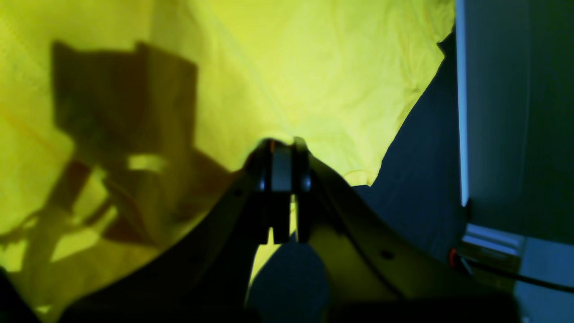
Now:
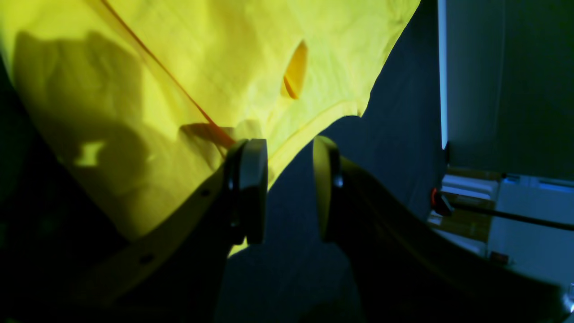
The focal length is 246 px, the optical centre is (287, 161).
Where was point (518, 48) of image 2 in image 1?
[545, 112]
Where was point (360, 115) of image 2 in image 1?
[370, 184]
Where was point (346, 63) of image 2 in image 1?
[356, 134]
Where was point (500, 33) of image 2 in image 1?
[525, 96]
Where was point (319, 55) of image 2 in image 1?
[327, 131]
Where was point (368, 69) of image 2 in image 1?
[380, 137]
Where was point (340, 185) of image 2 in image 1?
on the gripper
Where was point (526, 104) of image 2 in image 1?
[555, 168]
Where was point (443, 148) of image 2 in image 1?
[463, 205]
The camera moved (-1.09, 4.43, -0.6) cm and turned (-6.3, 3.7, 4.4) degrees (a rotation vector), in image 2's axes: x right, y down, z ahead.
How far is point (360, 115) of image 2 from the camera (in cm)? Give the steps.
Match in image 1: (370, 184)
Lens distortion: small
Corrected for the turn = (370, 184) rotated by (6.3, -3.7, -4.4) degrees = (353, 151)
Disparity in y = 151 − 115 = 36 px
Pixels from centre = 151 − 161 = -10 px
Depth = (focal length × move down − pixels from centre × move ahead) ÷ disparity = (246 × 4.43 − (-10) × (-0.6)) ÷ 36 = (1089.78 − 6) ÷ 36 = 1083.78 ÷ 36 = 30.1 cm
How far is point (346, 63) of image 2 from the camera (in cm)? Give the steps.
Match in image 1: (356, 134)
Lens distortion: small
Corrected for the turn = (356, 134) rotated by (6.3, -3.7, -4.4) degrees = (337, 102)
Disparity in y = 102 − 63 = 39 px
Pixels from centre = 102 − 161 = -59 px
Depth = (focal length × move down − pixels from centre × move ahead) ÷ disparity = (246 × 4.43 − (-59) × (-0.6)) ÷ 39 = (1089.78 − 35.4) ÷ 39 = 1054.38 ÷ 39 = 27.0 cm
